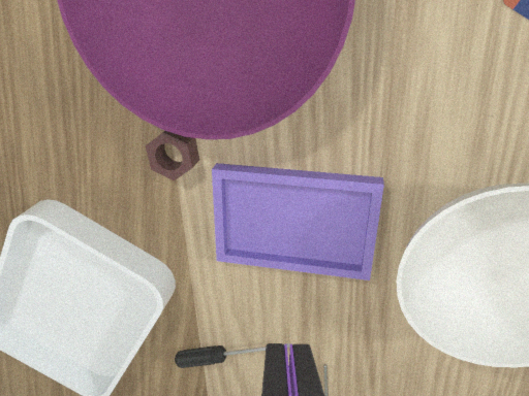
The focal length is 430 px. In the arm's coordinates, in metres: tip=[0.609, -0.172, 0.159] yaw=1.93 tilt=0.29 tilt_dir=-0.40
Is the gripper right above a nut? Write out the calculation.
Nut: at (167, 163)
Where the gripper would land: (329, 150)
Gap right in the image: about -0.117 m
Gap up in the image: about -0.019 m
Image right, in the arm's axes = (cos(yaw), sin(yaw)) = (cos(1.93), sin(1.93)) = (-0.352, 0.936)
Image up, in the arm's axes = (-sin(yaw), cos(yaw)) = (-0.936, -0.352)
Move = gap right * image right + gap up * image up = -0.117 * (-0.352, 0.936) + (-0.019) * (-0.936, -0.352) = (0.059, -0.103) m
Goal = tip + move = (0.609, -0.172) + (0.059, -0.103) = (0.668, -0.275) m
Length of the move = sqrt(0.059^2 + (-0.103)^2) = 0.119 m
Lined up (within 0.02 m)? 0.119 >= 0.02, so no
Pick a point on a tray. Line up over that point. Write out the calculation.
Tray: at (297, 219)
Where the gripper would land: (329, 150)
Gap right in the image: about -0.019 m
Gap up in the image: about -0.056 m
Image right, in the arm's axes = (cos(yaw), sin(yaw)) = (cos(1.93), sin(1.93)) = (-0.352, 0.936)
Image up, in the arm's axes = (-sin(yaw), cos(yaw)) = (-0.936, -0.352)
Move = gap right * image right + gap up * image up = -0.019 * (-0.352, 0.936) + (-0.056) * (-0.936, -0.352) = (0.059, 0.002) m
Goal = tip + move = (0.609, -0.172) + (0.059, 0.002) = (0.668, -0.170) m
Length of the move = sqrt(0.059^2 + 0.002^2) = 0.059 m
Lined up already (within 0.02 m)? 0.059 >= 0.02, so no
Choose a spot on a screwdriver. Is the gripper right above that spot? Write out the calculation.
Screwdriver: at (209, 355)
Where the gripper would land: (329, 150)
Gap right in the image: about -0.089 m
Gap up in the image: about -0.204 m
Image right, in the arm's axes = (cos(yaw), sin(yaw)) = (cos(1.93), sin(1.93)) = (-0.352, 0.936)
Image up, in the arm's axes = (-sin(yaw), cos(yaw)) = (-0.936, -0.352)
Move = gap right * image right + gap up * image up = -0.089 * (-0.352, 0.936) + (-0.204) * (-0.936, -0.352) = (0.222, -0.011) m
Goal = tip + move = (0.609, -0.172) + (0.222, -0.011) = (0.831, -0.183) m
Length of the move = sqrt(0.222^2 + (-0.011)^2) = 0.222 m
Lined up (within 0.02 m)? 0.222 >= 0.02, so no
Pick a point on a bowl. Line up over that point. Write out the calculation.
Bowl: at (472, 277)
Where the gripper would land: (329, 150)
Gap right in the image: about 0.113 m
Gap up in the image: about -0.087 m
Image right, in the arm's axes = (cos(yaw), sin(yaw)) = (cos(1.93), sin(1.93)) = (-0.352, 0.936)
Image up, in the arm's axes = (-sin(yaw), cos(yaw)) = (-0.936, -0.352)
Move = gap right * image right + gap up * image up = 0.113 * (-0.352, 0.936) + (-0.087) * (-0.936, -0.352) = (0.042, 0.136) m
Goal = tip + move = (0.609, -0.172) + (0.042, 0.136) = (0.651, -0.036) m
Length of the move = sqrt(0.042^2 + 0.136^2) = 0.142 m
Lined up already (within 0.02 m)? 0.142 >= 0.02, so no
